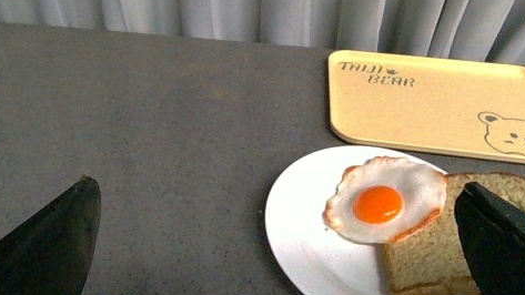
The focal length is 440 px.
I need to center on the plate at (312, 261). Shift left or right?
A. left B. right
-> B
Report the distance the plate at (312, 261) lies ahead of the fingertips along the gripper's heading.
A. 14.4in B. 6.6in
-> B
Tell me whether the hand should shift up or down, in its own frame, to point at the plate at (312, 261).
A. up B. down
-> B
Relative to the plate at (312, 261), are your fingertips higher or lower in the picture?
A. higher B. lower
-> A
